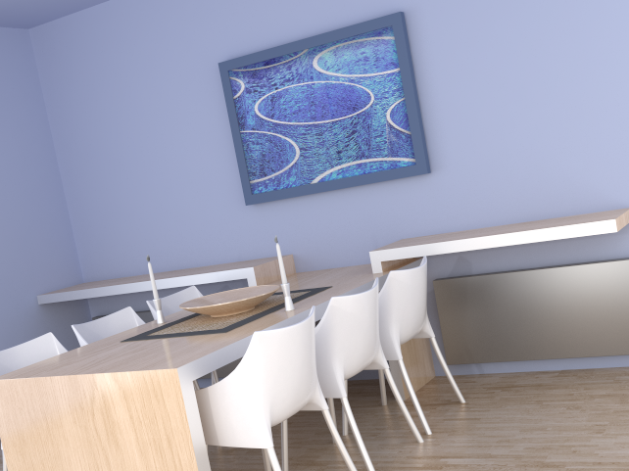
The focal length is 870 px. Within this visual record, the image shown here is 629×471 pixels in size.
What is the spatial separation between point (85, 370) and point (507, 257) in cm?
248

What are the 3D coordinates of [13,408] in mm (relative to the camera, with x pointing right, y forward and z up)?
(-1220, 3491, -702)

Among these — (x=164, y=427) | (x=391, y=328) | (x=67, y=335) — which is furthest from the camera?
(x=67, y=335)

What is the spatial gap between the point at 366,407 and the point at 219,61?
237 centimetres

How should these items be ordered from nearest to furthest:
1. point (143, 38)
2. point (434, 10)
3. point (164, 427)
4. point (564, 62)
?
1. point (164, 427)
2. point (564, 62)
3. point (434, 10)
4. point (143, 38)

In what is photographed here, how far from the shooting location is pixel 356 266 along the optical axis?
17.1 ft

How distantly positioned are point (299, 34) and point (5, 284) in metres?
2.55

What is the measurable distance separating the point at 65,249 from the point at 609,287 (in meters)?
3.79

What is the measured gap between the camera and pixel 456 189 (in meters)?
4.91

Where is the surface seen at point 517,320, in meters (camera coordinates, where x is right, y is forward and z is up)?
(1.12, 4.76, -0.47)

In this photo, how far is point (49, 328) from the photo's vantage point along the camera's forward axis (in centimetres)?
606

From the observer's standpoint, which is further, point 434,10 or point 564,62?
point 434,10

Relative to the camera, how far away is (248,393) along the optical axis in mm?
3105

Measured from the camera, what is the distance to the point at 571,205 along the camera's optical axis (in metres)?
4.61

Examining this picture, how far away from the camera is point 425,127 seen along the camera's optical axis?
4946 mm

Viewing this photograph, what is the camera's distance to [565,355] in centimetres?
466

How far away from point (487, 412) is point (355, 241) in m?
1.46

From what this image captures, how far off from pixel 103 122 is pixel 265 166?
1384 millimetres

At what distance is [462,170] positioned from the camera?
16.0 feet

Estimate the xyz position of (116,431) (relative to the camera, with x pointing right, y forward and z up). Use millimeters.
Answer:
(-745, 3231, -735)

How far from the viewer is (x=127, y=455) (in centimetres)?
322

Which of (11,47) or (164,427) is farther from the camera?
(11,47)
